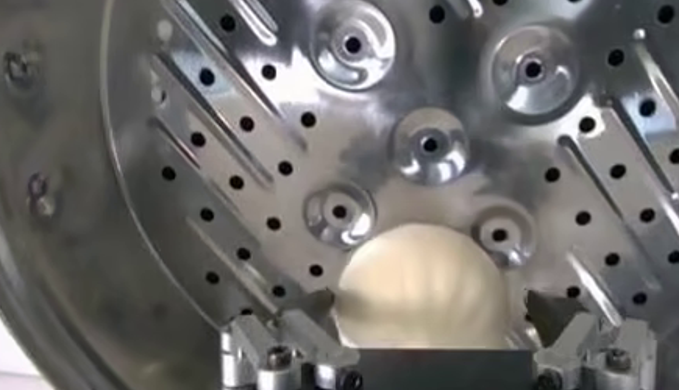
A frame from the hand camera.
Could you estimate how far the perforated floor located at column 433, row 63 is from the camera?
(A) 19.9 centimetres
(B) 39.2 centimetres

(A)

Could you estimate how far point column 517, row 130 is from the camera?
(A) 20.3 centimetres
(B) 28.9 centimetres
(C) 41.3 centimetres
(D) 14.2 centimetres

(A)

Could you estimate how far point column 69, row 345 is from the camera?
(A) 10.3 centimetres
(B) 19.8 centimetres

(B)

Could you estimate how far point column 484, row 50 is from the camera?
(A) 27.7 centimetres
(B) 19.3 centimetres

(B)

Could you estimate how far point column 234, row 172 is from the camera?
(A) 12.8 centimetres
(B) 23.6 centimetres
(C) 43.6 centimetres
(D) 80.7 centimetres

(B)

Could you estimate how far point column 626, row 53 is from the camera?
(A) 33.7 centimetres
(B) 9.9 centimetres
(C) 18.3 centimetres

(C)

